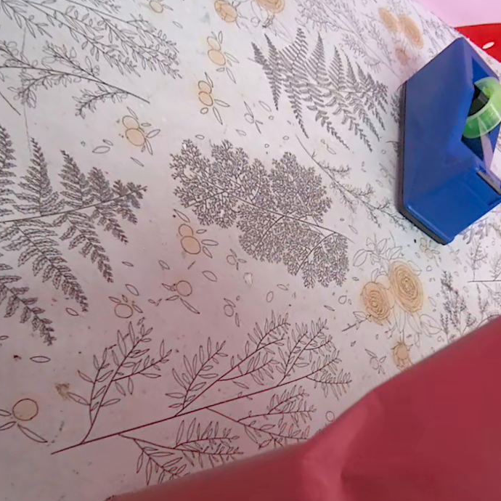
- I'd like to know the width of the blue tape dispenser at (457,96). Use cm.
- Around 7.6 centimeters, I'd say.
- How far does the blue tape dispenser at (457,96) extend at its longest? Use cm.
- Somewhere around 16.5 centimeters.
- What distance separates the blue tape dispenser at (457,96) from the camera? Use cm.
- It's roughly 39.5 centimeters from the lens.
